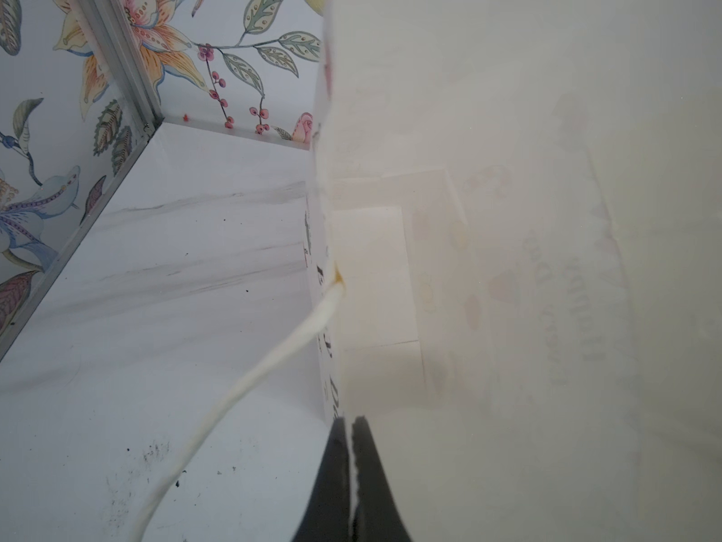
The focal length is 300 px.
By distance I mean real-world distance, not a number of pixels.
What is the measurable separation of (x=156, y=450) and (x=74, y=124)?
0.418m

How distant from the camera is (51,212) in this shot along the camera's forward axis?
39.1 cm

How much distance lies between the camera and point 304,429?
12.57 inches

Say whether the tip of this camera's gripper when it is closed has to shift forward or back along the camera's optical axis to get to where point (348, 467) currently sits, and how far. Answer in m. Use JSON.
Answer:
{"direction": "back", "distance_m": 0.020}

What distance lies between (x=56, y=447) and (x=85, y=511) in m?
0.063

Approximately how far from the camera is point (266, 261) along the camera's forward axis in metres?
0.406

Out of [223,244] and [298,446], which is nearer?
[298,446]

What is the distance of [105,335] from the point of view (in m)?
0.327

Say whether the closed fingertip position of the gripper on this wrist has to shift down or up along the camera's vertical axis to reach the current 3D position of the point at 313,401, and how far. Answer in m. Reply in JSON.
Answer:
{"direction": "down", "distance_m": 0.084}

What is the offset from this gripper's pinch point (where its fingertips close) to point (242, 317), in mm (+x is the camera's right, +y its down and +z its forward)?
(-140, 3, 269)

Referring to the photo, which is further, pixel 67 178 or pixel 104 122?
pixel 104 122

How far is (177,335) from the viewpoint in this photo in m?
0.341

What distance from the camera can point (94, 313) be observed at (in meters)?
0.336

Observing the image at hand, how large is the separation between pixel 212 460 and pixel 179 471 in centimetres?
2.8

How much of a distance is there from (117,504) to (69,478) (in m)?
0.050

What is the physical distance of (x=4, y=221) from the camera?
337 millimetres

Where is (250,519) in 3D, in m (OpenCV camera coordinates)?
(-0.100, 0.209, 0.277)

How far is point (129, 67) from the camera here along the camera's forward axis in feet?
1.455

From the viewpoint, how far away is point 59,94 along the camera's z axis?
14.71 inches

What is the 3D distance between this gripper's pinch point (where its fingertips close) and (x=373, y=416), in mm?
174

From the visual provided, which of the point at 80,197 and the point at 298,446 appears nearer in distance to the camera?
the point at 298,446

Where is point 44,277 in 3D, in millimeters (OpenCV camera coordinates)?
(-426, 8, 395)

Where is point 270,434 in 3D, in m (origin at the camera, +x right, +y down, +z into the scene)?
(-0.093, 0.155, 0.312)

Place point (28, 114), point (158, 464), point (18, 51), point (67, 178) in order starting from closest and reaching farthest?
1. point (158, 464)
2. point (18, 51)
3. point (28, 114)
4. point (67, 178)

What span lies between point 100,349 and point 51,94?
1.018 feet

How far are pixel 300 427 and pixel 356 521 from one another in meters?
0.273

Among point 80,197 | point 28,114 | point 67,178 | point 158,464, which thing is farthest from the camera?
point 80,197
